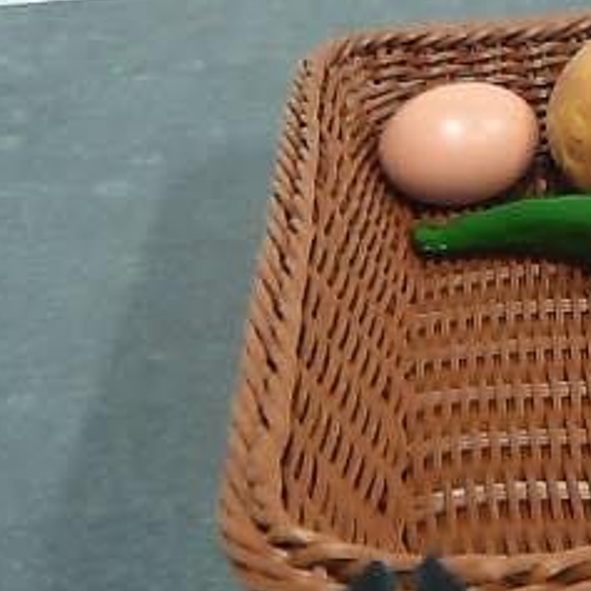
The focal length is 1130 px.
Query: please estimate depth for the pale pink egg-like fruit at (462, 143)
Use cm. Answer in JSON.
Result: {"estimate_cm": 39.7}
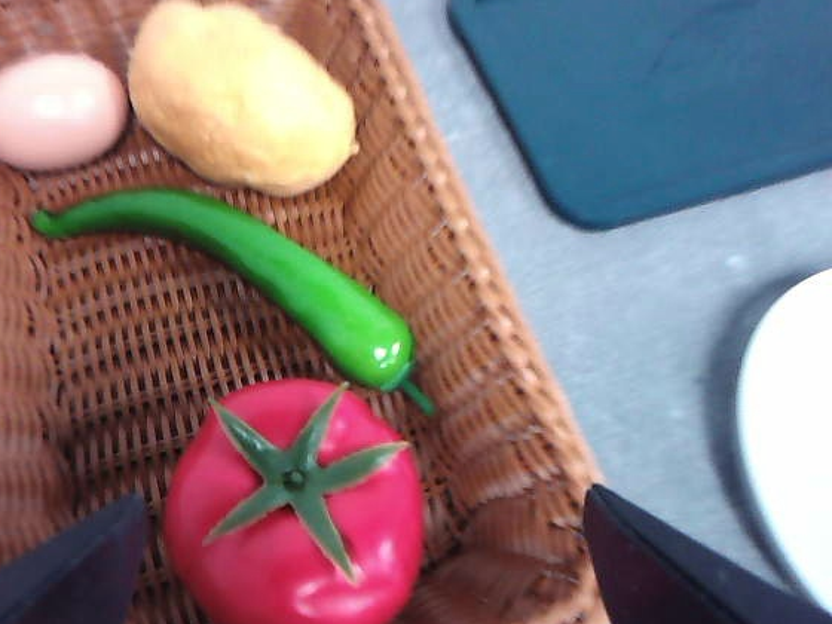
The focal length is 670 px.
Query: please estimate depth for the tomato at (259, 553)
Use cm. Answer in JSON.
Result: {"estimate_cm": 18.0}
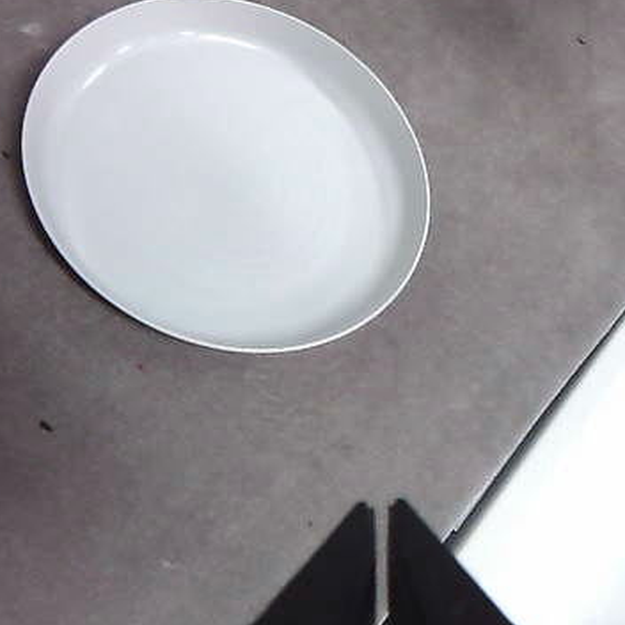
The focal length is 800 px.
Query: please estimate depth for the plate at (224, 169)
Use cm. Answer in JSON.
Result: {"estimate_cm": 38.4}
